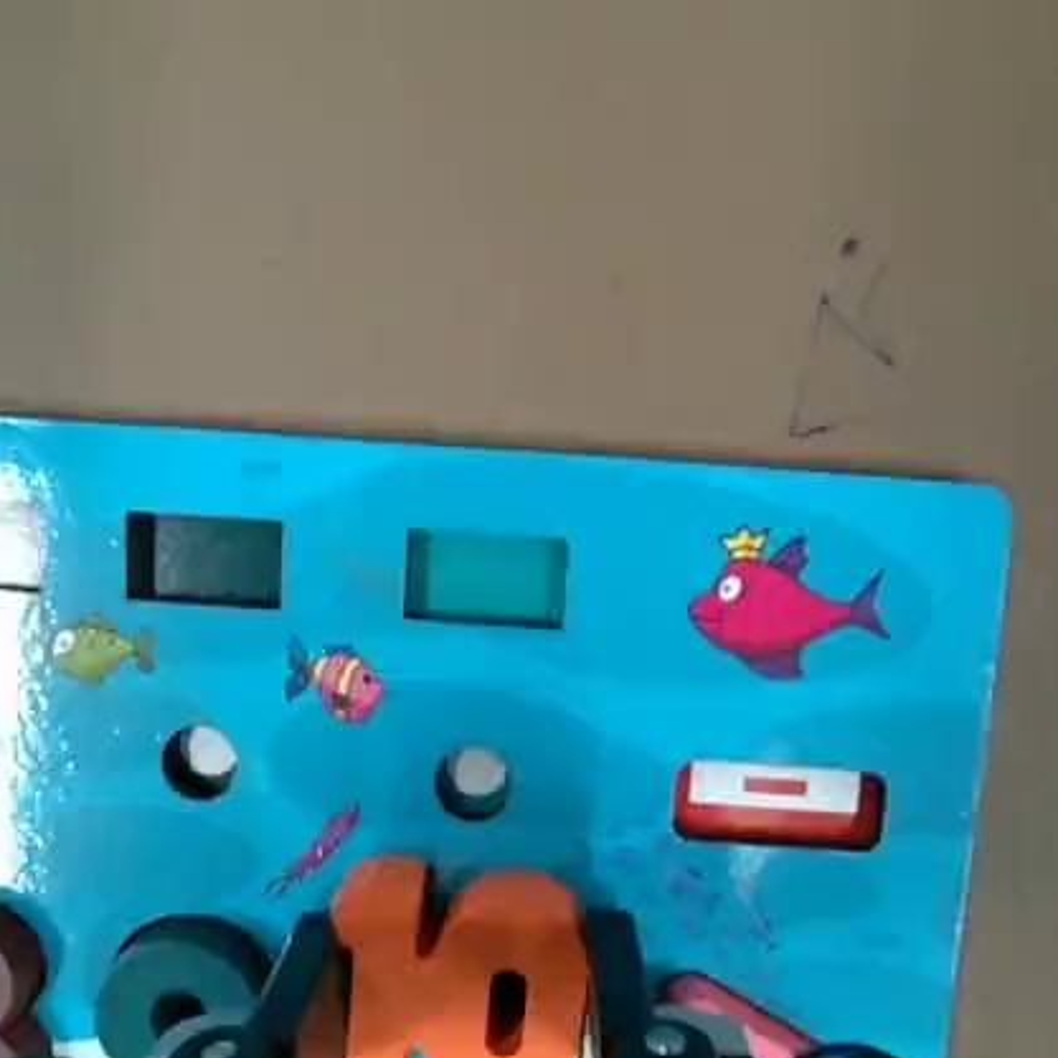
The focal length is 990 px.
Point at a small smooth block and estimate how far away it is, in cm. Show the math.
Pixel: (183, 970)
Edges: (98, 1020), (256, 945)
Span in the image = √((256 − 98)² + (1020 − 945)²) = 175 px
True span ≈ 2.8 cm
Depth = focal length × true span / span in the image = 990 × 2.8 / 175 = 15.8 cm
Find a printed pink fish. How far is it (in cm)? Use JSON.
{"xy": [759, 615], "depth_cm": 15.7}
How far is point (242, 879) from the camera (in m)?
0.164
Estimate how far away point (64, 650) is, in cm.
16.0
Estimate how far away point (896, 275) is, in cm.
15.2
